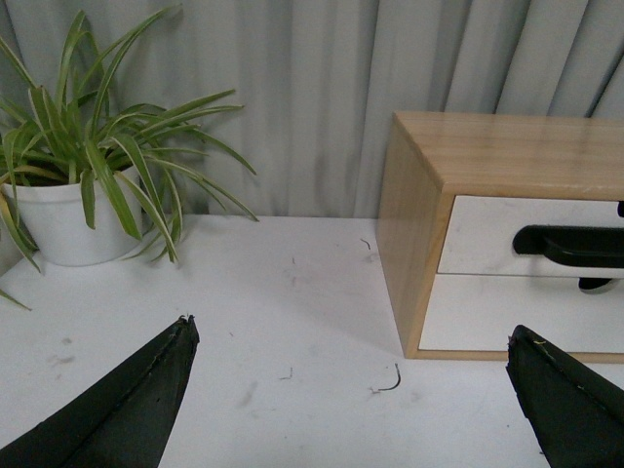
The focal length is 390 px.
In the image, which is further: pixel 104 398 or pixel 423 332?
pixel 423 332

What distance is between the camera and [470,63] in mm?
545

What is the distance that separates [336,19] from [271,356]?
0.446m

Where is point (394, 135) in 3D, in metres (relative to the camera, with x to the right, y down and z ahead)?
(0.110, -0.139, 0.517)

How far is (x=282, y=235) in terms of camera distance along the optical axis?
65.1 centimetres

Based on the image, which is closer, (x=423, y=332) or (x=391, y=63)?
(x=423, y=332)

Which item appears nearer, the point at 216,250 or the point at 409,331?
the point at 409,331

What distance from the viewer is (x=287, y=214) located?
71.2cm

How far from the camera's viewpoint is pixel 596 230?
0.343 metres

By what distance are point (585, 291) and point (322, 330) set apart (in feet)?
0.901

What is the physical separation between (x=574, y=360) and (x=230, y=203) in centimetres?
64.9

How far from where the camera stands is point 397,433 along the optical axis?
0.353 m

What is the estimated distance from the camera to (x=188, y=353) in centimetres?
9.7

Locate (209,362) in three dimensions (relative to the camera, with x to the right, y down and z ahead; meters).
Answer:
(-0.111, 0.132, 0.417)

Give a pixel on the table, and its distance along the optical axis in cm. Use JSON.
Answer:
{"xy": [293, 293], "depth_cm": 52.3}

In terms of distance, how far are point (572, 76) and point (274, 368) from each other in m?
0.565

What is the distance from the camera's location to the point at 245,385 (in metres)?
0.393

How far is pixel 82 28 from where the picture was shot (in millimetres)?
546
